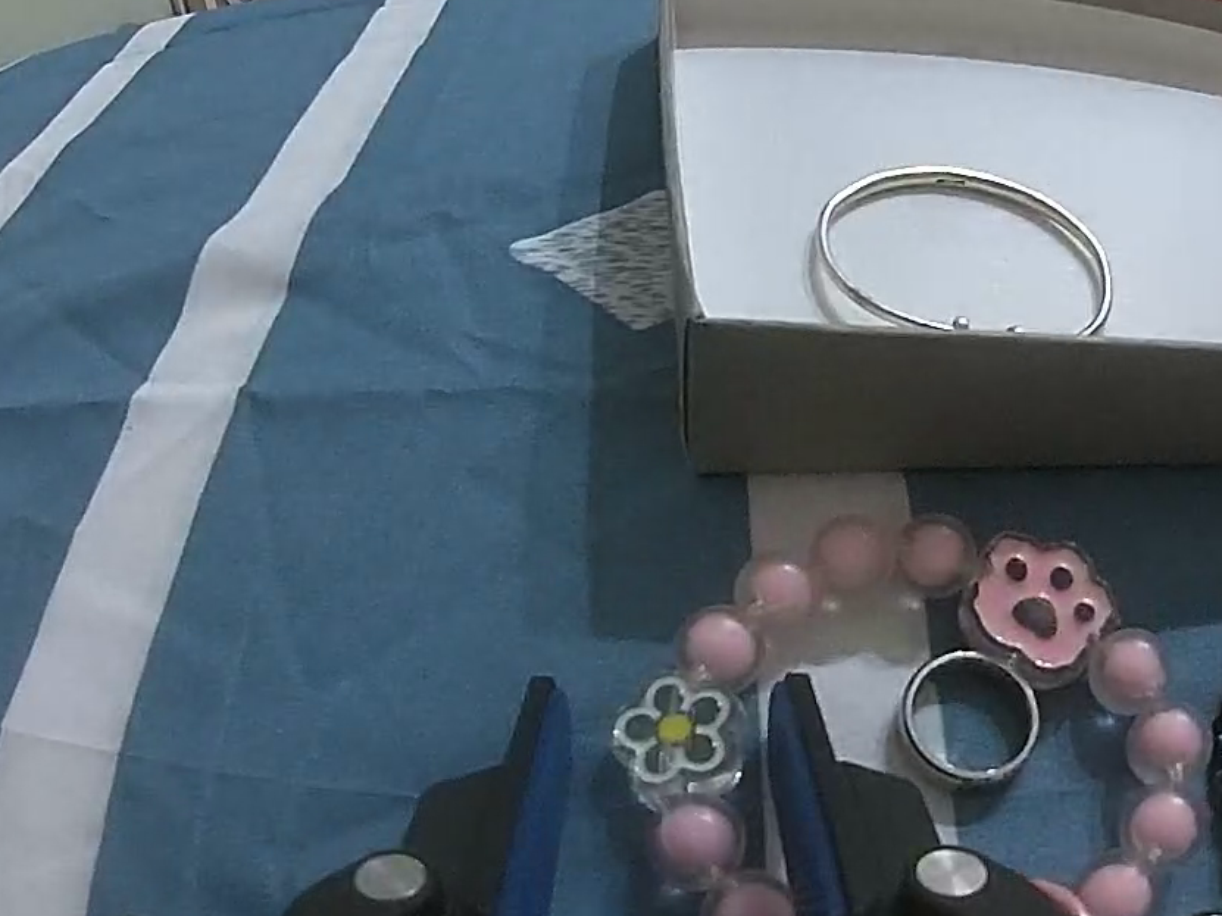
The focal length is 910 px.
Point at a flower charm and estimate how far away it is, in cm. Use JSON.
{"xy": [677, 738], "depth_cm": 12.1}
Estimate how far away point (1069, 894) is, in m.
0.106
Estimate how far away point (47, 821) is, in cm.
11.3
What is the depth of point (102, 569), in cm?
14.4
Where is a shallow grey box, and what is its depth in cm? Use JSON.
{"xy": [1216, 141], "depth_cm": 24.5}
